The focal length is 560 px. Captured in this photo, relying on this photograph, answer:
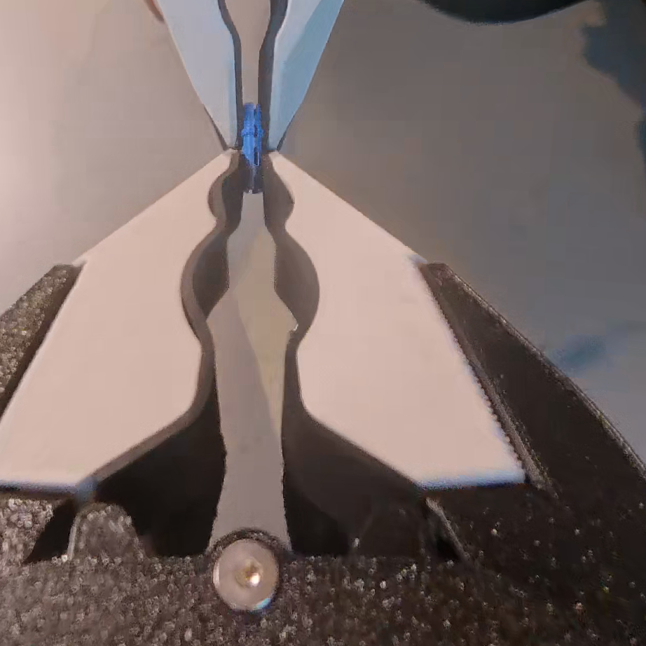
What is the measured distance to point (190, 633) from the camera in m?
0.053

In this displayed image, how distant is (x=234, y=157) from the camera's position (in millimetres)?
124

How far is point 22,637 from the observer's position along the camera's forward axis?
51 millimetres

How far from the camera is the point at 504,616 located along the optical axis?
0.057 m

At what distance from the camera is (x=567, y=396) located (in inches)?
3.21

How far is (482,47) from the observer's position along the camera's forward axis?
0.260m

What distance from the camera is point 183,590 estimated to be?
0.182ft
